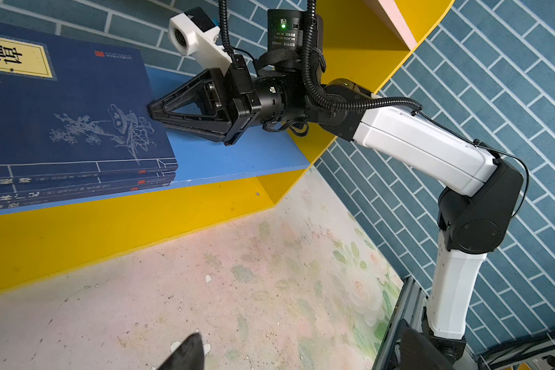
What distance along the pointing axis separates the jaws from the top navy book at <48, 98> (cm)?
16.4 cm
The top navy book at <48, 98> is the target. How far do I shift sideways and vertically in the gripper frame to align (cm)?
left 20.4 cm, then up 5.8 cm
